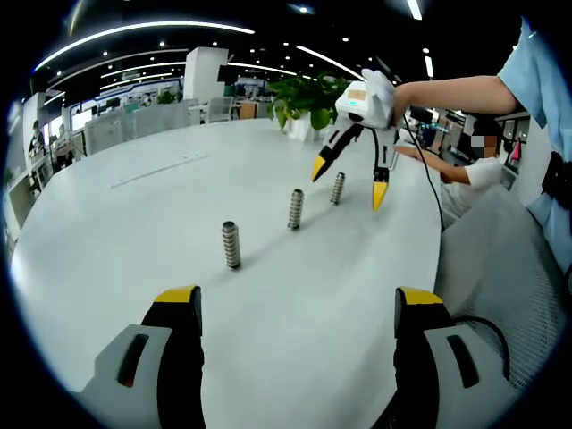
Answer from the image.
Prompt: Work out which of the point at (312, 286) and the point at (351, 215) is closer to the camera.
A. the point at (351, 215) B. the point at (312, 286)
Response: B. the point at (312, 286)

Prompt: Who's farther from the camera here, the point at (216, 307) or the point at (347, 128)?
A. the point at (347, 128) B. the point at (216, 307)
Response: A. the point at (347, 128)

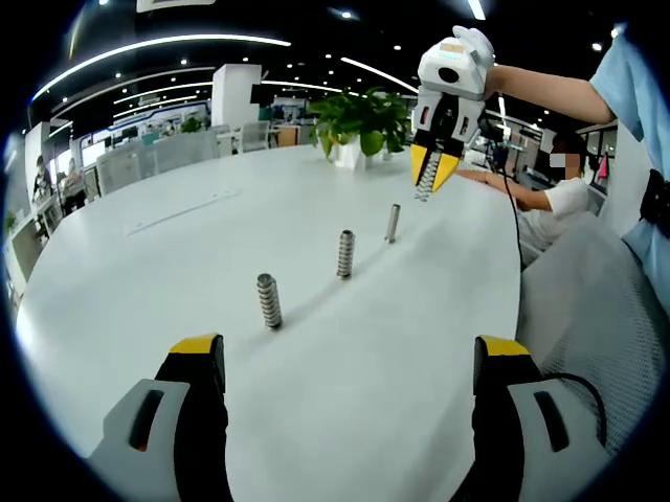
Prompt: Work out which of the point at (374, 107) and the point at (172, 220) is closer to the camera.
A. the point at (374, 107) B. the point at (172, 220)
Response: B. the point at (172, 220)

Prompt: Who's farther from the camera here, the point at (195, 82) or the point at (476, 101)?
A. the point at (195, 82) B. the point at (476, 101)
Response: A. the point at (195, 82)

